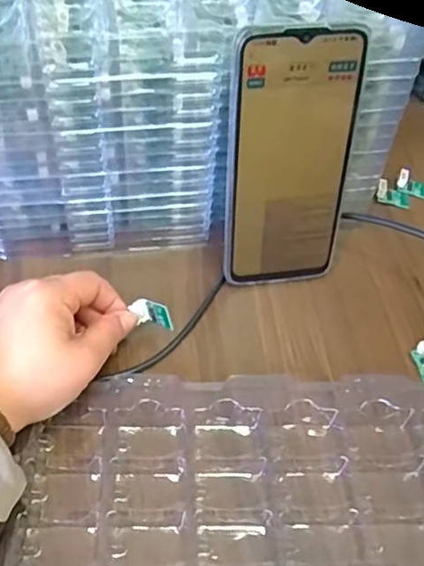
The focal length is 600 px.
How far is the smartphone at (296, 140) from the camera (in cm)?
37.0
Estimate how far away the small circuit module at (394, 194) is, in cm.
47.8
